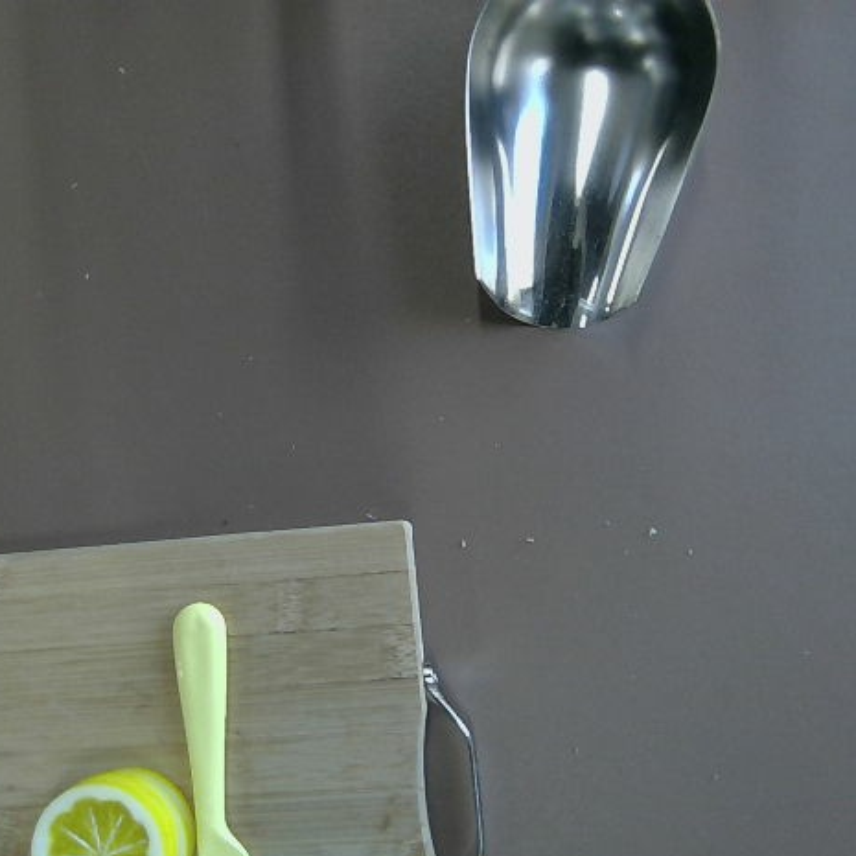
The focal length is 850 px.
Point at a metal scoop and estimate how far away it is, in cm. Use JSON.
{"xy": [586, 150], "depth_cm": 34.4}
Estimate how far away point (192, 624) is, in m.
0.35
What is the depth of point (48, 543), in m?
0.39
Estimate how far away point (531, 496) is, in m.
0.37
